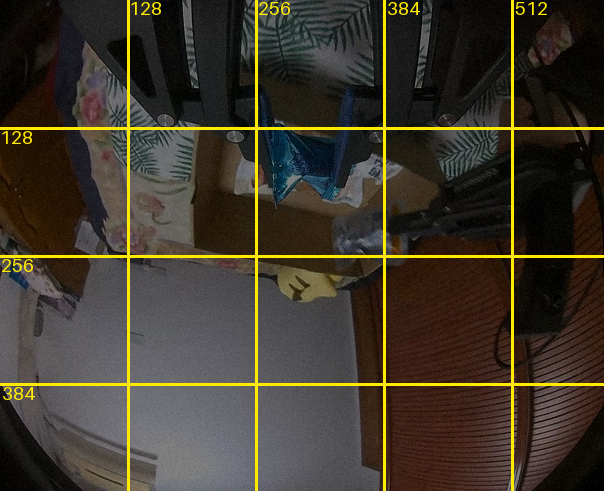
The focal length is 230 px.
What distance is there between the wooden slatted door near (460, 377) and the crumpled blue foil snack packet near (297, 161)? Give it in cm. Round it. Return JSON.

{"result_cm": 92}

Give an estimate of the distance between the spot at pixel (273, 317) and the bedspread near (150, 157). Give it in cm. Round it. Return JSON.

{"result_cm": 181}

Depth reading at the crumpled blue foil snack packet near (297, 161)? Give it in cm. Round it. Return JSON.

{"result_cm": 11}

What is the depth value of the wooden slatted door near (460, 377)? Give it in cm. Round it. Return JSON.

{"result_cm": 60}

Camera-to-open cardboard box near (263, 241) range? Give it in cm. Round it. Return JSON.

{"result_cm": 38}

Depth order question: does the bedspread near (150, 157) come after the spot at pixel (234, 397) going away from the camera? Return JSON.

{"result": false}

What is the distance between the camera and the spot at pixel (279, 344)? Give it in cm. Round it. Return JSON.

{"result_cm": 181}

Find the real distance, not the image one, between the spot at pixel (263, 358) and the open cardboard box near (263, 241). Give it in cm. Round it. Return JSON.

{"result_cm": 166}

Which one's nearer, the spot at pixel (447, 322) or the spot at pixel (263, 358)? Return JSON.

{"result": "spot at pixel (447, 322)"}

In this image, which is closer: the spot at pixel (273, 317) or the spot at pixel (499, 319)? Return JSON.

{"result": "spot at pixel (499, 319)"}

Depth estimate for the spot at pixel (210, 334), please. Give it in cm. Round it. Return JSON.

{"result_cm": 162}

